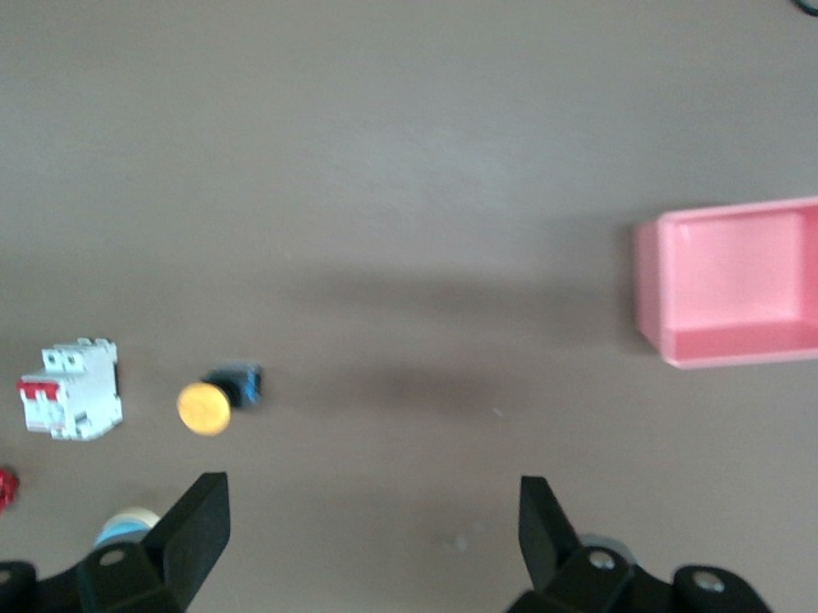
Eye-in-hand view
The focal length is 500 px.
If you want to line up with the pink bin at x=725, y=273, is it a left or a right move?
right
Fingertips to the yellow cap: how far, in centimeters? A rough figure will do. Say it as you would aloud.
twenty-five centimetres
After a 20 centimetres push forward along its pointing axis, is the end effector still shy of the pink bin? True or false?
true
